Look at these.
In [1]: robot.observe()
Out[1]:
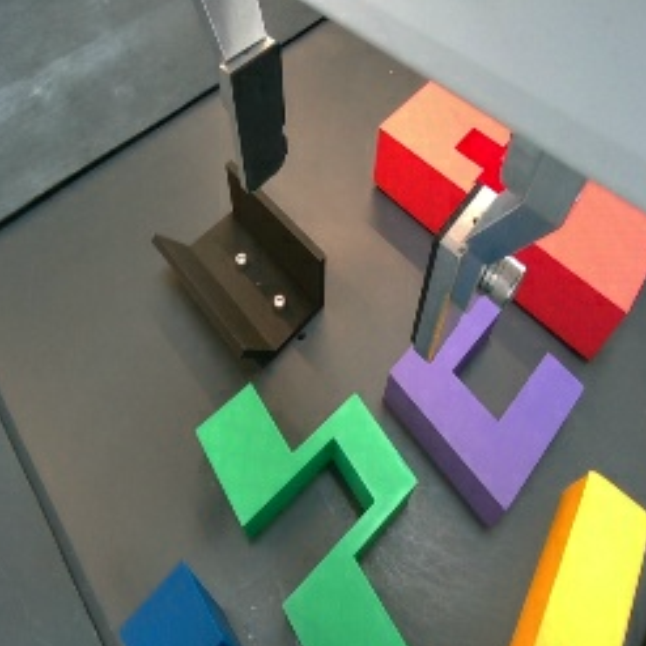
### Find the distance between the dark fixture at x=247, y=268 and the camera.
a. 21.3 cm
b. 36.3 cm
b. 36.3 cm

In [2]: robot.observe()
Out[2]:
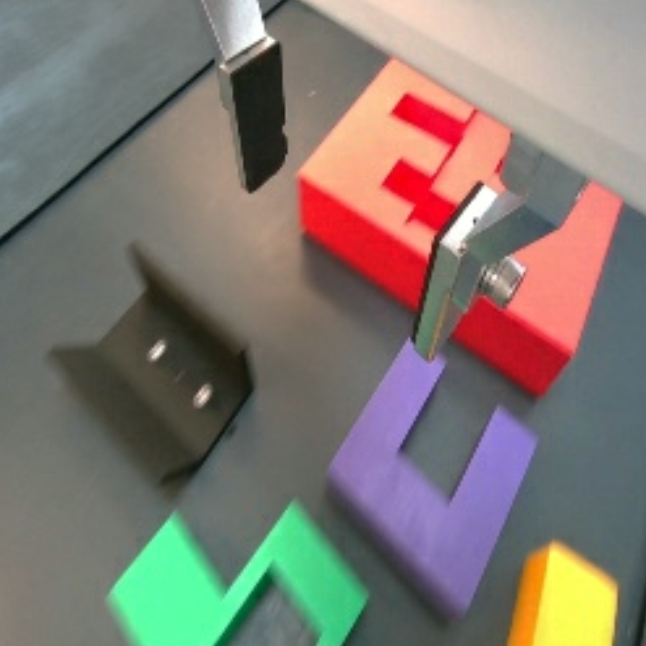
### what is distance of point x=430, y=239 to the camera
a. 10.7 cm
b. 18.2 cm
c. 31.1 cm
c. 31.1 cm

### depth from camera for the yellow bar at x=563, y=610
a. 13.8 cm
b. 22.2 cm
b. 22.2 cm

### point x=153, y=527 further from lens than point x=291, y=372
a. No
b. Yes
a. No

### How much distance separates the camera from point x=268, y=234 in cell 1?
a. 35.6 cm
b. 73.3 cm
a. 35.6 cm

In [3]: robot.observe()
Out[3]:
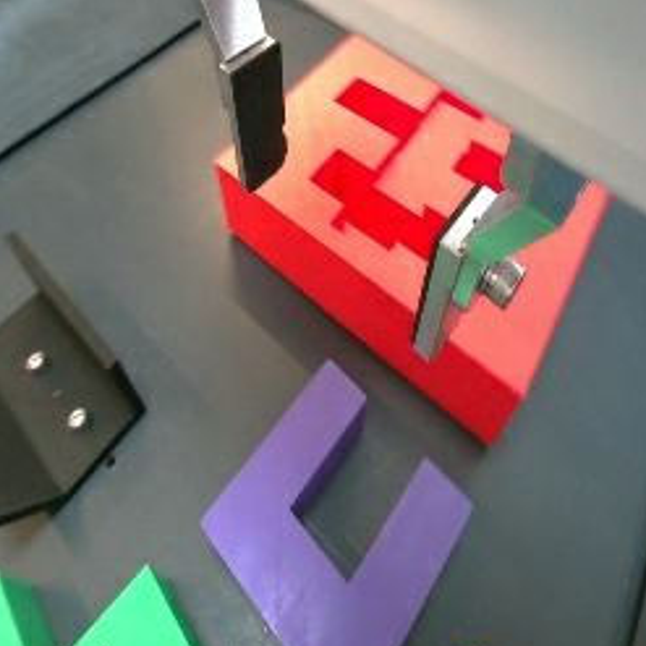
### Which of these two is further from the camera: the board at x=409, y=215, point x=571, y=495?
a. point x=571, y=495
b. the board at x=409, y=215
b. the board at x=409, y=215

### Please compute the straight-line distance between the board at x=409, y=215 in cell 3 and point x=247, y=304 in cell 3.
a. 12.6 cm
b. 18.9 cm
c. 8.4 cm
a. 12.6 cm

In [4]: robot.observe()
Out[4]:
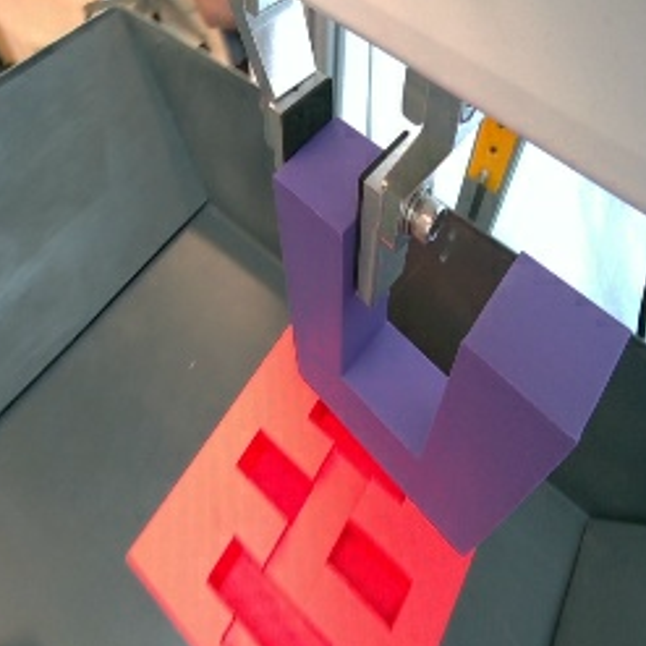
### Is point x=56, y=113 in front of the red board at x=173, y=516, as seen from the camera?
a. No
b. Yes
a. No

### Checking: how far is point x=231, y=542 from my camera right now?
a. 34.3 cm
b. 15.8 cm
a. 34.3 cm

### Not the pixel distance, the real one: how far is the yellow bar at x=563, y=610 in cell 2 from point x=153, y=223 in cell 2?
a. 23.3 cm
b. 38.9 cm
b. 38.9 cm

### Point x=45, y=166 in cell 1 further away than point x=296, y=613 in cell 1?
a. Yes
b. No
a. Yes

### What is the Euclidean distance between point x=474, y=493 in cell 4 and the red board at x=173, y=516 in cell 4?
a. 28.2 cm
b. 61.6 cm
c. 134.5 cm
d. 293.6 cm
a. 28.2 cm

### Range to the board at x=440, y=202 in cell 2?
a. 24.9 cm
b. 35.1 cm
b. 35.1 cm

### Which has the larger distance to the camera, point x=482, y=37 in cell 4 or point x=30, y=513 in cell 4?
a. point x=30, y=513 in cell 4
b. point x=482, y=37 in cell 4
a. point x=30, y=513 in cell 4

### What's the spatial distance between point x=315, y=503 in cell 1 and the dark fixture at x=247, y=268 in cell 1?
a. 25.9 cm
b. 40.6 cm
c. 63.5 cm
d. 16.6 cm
d. 16.6 cm

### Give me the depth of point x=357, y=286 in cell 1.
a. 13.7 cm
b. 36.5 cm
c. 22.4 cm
b. 36.5 cm

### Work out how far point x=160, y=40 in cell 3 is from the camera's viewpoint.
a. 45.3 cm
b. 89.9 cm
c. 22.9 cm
a. 45.3 cm

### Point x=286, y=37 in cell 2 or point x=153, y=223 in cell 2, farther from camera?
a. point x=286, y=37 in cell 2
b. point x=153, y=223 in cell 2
a. point x=286, y=37 in cell 2

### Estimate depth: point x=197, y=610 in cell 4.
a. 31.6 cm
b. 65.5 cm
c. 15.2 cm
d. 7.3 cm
a. 31.6 cm

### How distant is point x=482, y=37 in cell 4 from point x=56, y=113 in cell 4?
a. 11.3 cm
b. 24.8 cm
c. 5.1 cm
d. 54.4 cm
d. 54.4 cm

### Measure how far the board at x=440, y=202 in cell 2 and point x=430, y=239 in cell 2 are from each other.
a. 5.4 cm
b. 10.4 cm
a. 5.4 cm

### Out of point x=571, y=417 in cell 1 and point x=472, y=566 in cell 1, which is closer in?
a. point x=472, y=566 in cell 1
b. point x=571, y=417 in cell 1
a. point x=472, y=566 in cell 1

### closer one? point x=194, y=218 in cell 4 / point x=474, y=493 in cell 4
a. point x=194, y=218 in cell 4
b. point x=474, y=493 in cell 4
b. point x=474, y=493 in cell 4

